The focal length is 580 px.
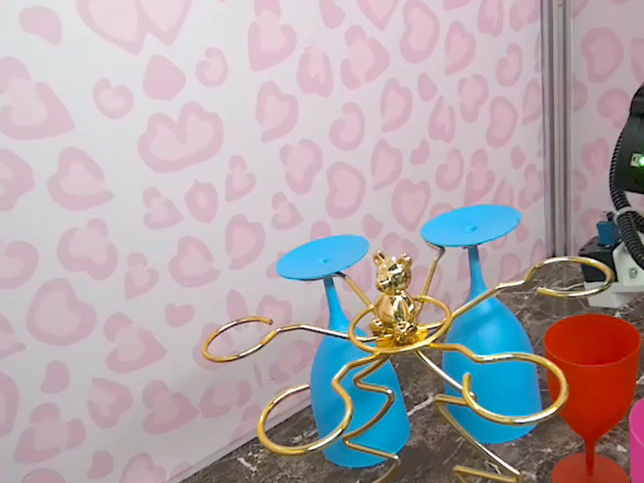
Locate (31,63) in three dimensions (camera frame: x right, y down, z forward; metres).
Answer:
(-0.286, -0.158, 0.611)

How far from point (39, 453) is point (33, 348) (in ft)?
0.40

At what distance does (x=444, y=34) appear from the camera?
2.811 feet

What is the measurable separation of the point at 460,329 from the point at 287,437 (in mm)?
383

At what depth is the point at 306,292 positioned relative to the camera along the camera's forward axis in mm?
814

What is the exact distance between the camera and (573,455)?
1.980ft

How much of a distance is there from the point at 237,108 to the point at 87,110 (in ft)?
0.55

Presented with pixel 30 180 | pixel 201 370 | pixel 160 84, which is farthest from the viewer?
pixel 201 370

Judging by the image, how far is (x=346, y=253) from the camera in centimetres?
45.0

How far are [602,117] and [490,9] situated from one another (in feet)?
0.79

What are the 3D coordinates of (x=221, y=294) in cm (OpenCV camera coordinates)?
(-13.0, 6.9, 75.0)

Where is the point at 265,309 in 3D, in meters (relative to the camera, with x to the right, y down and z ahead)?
(-0.078, 0.091, 0.786)

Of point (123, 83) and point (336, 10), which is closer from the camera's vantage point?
point (123, 83)

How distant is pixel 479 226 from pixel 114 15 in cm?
44.1

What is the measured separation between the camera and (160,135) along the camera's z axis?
2.245 feet

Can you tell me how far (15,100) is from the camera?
23.94 inches

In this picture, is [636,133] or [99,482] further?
[99,482]

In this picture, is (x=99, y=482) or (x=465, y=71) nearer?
(x=99, y=482)

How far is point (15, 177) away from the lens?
0.62 m

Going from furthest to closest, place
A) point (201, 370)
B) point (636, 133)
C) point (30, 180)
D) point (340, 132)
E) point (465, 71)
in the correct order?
point (465, 71), point (340, 132), point (201, 370), point (30, 180), point (636, 133)

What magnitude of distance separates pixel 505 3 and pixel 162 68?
52.0 cm

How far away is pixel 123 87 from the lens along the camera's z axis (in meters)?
0.66

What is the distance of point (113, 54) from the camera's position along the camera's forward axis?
0.65m
